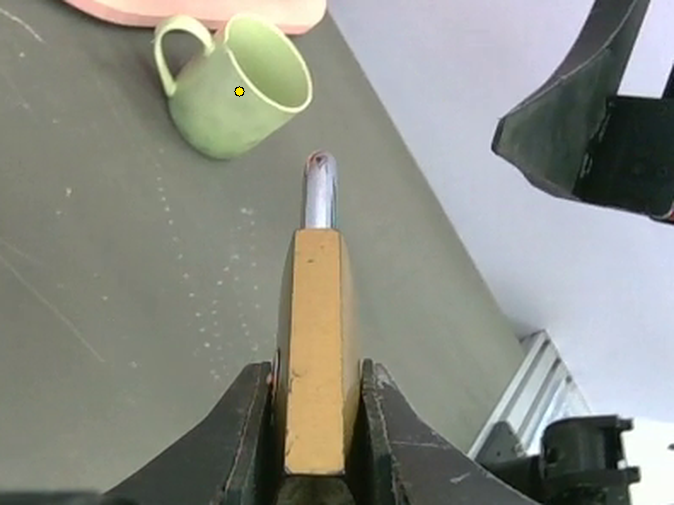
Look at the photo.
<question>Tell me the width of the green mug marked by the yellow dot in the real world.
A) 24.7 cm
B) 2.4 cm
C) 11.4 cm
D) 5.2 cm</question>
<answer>C</answer>
